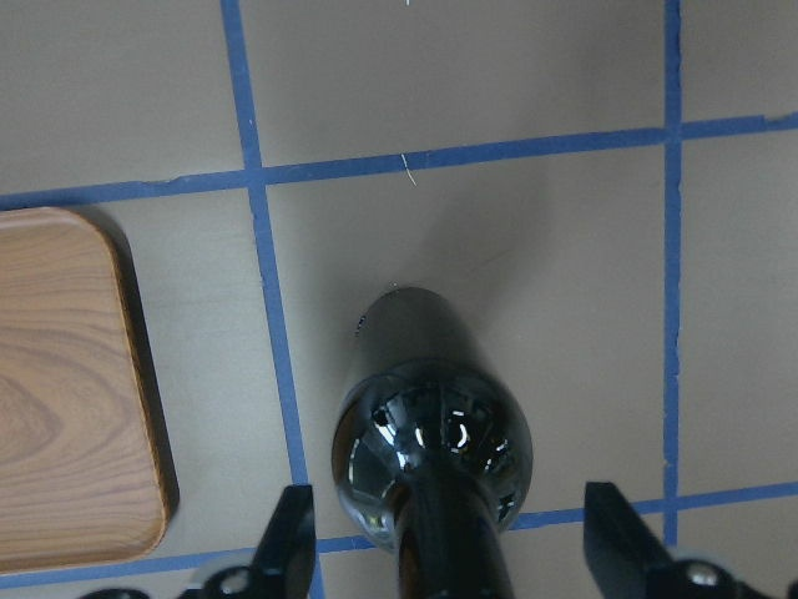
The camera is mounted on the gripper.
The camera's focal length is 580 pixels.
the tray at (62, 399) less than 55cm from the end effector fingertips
yes
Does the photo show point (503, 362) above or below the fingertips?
above
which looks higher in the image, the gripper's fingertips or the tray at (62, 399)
the tray at (62, 399)
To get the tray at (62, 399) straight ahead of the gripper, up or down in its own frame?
down
